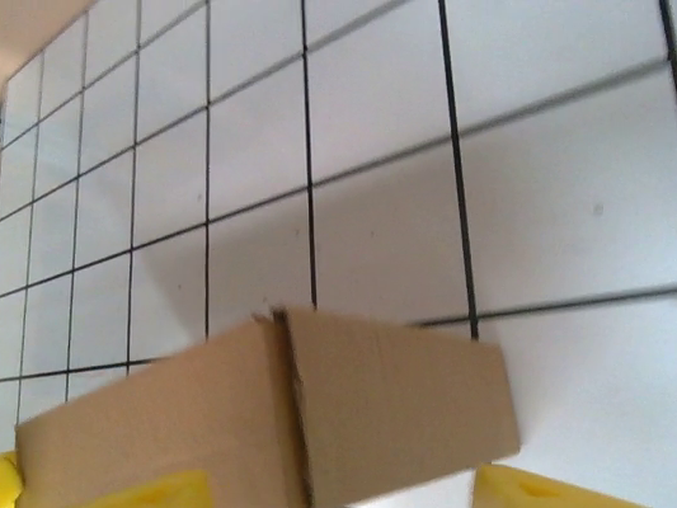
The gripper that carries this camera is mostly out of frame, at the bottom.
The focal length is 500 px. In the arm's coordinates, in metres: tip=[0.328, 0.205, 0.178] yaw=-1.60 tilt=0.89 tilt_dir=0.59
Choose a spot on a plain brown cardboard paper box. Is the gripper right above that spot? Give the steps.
Plain brown cardboard paper box: at (310, 412)
Going straight down, the gripper lands at: (555, 449)
Gap right in the image ≈ -0.018 m
Gap up in the image ≈ 0.015 m
Image right, in the arm's axes = (cos(yaw), sin(yaw)) = (cos(-1.60), sin(-1.60)) = (-0.029, -1.000)
Image up, in the arm's axes = (-sin(yaw), cos(yaw)) = (1.000, -0.029)
Move = gap right × image right + gap up × image up = -0.018 × (-0.029, -1.000) + 0.015 × (1.000, -0.029) = (0.016, 0.018) m
Goal = tip + move = (0.328, 0.205) + (0.016, 0.018) = (0.344, 0.223) m
Distance to move = √(0.016² + 0.018²) = 0.024 m
Lined up (within 0.02 m)? 0.024 ≥ 0.02, so no
